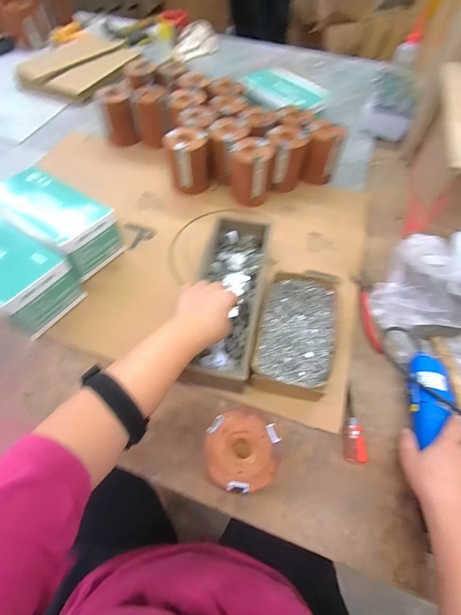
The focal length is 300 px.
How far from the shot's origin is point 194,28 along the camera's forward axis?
98.1cm

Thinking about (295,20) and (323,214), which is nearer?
(323,214)

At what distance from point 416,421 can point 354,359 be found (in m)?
0.111

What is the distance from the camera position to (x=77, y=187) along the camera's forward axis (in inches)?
29.58

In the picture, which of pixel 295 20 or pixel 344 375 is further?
pixel 295 20

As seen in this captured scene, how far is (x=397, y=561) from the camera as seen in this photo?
333mm

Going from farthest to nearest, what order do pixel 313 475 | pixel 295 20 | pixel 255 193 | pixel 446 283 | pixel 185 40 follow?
1. pixel 295 20
2. pixel 185 40
3. pixel 255 193
4. pixel 446 283
5. pixel 313 475

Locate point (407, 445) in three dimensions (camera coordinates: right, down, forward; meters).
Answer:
(0.216, 0.169, 0.370)

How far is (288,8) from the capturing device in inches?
48.18

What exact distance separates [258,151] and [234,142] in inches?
2.05

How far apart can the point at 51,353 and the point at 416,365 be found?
53.5cm

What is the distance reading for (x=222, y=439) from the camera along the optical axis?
1.016 feet

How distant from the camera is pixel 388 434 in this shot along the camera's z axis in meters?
0.399

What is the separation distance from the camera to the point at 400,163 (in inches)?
27.26

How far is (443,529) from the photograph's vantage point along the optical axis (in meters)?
0.286

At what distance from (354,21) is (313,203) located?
55.77 inches

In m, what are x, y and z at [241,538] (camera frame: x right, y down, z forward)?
(0.017, 0.356, 0.467)

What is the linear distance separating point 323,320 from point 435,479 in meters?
0.222

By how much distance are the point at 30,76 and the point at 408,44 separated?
1.027 m

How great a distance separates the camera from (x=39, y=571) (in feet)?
0.648

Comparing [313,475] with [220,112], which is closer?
[313,475]

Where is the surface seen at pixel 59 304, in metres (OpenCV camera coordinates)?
(-0.253, -0.004, 0.448)

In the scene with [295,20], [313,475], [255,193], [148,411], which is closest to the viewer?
[148,411]
